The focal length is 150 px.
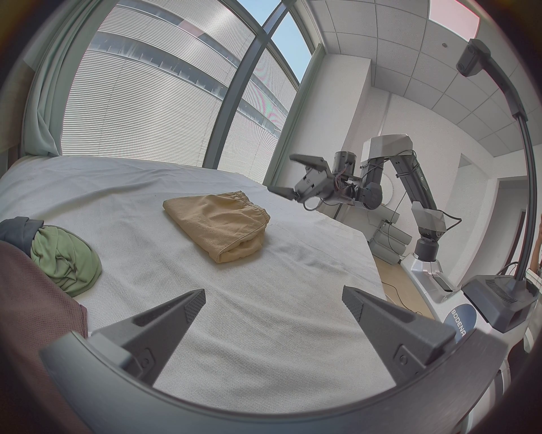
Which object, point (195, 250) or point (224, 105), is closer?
point (195, 250)

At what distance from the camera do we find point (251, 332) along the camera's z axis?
0.541 feet

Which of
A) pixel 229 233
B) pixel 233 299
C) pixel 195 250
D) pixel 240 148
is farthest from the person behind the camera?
pixel 240 148

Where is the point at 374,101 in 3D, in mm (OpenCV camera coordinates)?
(1948, -2183, 1928)

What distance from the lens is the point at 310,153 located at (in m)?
1.970

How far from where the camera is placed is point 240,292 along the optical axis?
0.223m

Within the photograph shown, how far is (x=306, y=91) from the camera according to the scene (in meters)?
1.751

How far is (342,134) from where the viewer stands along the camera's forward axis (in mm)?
1765

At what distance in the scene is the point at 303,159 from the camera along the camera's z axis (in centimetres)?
24.4

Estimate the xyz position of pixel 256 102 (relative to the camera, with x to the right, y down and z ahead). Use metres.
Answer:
(-0.165, -1.309, 1.403)

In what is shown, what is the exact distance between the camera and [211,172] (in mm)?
1109

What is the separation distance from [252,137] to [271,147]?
1.417ft

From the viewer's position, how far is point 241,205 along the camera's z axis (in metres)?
0.448

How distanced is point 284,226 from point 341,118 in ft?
6.828

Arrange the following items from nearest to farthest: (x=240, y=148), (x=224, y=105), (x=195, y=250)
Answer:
(x=195, y=250)
(x=224, y=105)
(x=240, y=148)

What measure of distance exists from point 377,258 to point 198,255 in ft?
8.831

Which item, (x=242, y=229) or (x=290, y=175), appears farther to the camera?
(x=290, y=175)

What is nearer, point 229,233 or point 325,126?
point 229,233

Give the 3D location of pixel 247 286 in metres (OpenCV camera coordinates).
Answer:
(-0.040, 0.122, 0.240)

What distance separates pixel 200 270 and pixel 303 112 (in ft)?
7.999

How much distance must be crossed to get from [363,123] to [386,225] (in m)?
1.859

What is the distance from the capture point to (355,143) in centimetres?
225.7

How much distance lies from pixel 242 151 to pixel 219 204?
1.423 meters
